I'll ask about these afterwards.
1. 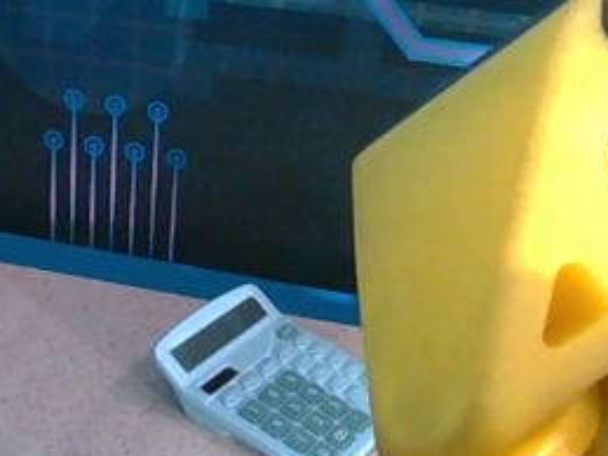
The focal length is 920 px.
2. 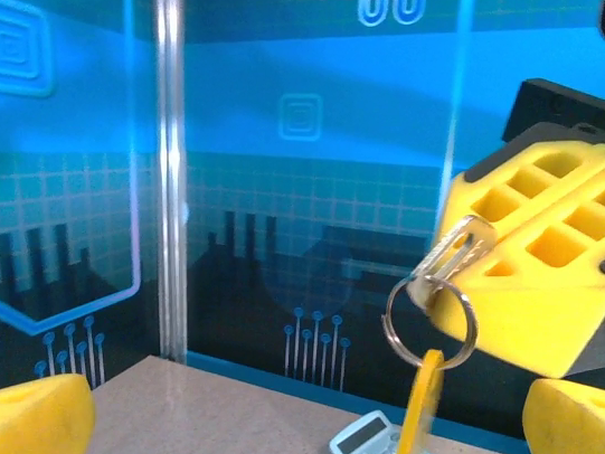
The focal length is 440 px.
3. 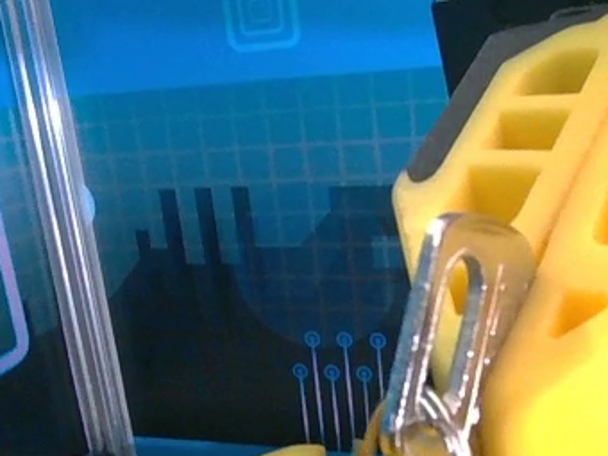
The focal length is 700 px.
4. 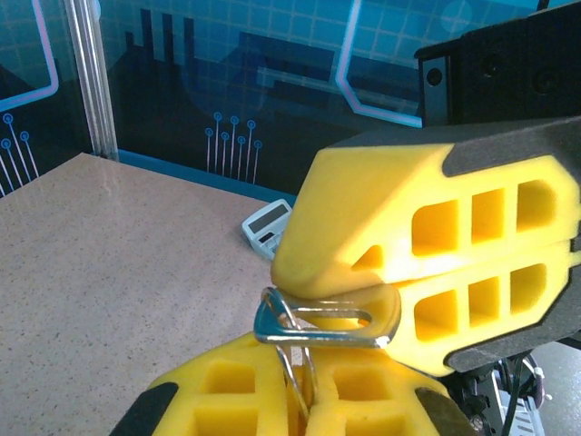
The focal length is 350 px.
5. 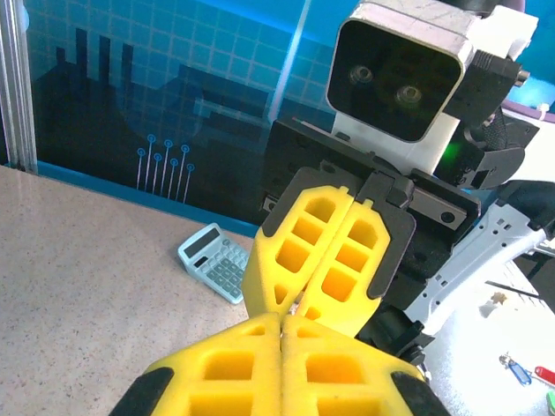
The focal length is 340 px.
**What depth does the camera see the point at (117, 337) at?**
Approx. 48.1 cm

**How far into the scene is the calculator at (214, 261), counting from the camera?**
Approx. 62.7 cm

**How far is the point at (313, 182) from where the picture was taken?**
Approx. 14.0 cm

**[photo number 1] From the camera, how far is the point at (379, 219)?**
Approx. 8.9 cm

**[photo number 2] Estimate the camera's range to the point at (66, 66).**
Approx. 62.9 cm

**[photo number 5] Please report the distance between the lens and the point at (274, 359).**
Approx. 6.7 cm

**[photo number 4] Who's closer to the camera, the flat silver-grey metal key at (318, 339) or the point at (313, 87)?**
The flat silver-grey metal key at (318, 339)

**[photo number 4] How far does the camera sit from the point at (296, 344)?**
Approx. 6.1 cm

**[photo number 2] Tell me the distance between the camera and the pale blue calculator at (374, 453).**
Approx. 57.3 cm

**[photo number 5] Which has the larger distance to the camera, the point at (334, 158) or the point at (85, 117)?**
The point at (85, 117)

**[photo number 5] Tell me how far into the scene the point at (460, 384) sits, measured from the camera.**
Approx. 59.6 cm

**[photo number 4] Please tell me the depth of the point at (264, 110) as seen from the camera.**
Approx. 68.8 cm

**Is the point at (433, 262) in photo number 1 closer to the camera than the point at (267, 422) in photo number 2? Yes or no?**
Yes

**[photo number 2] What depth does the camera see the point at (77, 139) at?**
Approx. 66.0 cm

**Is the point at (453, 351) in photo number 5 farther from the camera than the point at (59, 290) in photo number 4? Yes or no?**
Yes

